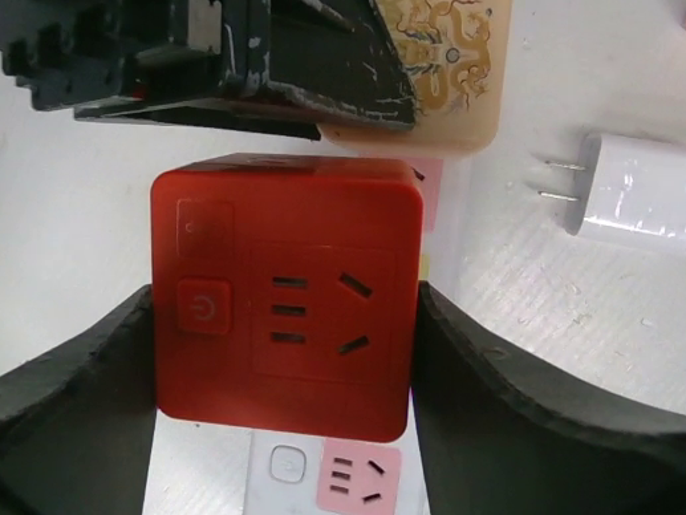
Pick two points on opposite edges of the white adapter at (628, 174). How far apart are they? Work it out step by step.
Physical size ~ 4.0 cm
Edges: (616, 242), (636, 138)
Size in the image = sqrt((636 - 616)**2 + (242 - 138)**2) = 106 px
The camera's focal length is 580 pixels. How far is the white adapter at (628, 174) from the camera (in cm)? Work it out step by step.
Distance = focal length * physical size / size in the image = 580 * 4.0 / 106 = 21.9 cm
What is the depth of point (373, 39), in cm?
15.3
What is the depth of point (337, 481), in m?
0.246
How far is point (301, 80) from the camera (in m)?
0.132
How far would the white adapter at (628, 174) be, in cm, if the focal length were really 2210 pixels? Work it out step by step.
Distance = focal length * physical size / size in the image = 2210 * 4.0 / 106 = 83.4 cm
